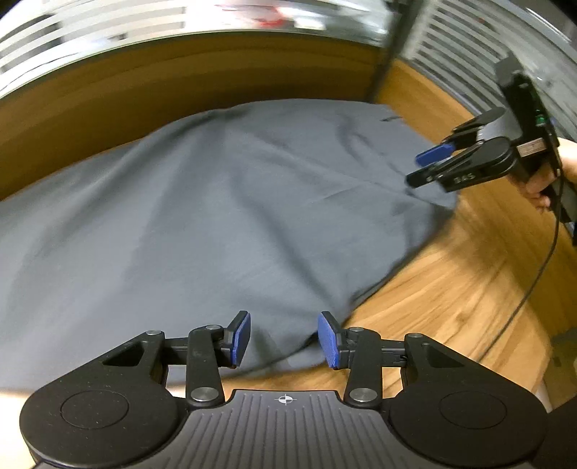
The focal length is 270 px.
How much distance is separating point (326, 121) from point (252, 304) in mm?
274

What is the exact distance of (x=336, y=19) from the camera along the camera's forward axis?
0.276 metres

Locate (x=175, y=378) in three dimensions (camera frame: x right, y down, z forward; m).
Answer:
(-0.079, 0.091, 0.161)

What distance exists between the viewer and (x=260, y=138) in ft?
0.981

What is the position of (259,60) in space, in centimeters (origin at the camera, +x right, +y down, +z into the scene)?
(-3.6, -23.1, 27.4)

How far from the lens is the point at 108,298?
0.596 feet

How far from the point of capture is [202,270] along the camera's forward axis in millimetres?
211

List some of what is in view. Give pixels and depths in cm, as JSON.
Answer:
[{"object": "wooden table", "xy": [451, 289], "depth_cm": 27.6}]

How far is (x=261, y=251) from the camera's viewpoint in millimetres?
224

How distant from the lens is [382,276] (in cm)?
25.0

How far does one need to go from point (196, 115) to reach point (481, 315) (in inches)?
17.07

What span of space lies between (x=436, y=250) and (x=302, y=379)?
0.227 metres

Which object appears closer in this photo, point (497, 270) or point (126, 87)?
point (126, 87)

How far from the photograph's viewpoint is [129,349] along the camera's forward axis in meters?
0.077

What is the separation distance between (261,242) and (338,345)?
14.5 centimetres

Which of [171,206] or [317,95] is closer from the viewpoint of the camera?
[171,206]

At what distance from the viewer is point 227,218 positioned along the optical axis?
0.237m

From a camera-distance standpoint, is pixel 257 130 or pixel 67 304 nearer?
pixel 67 304
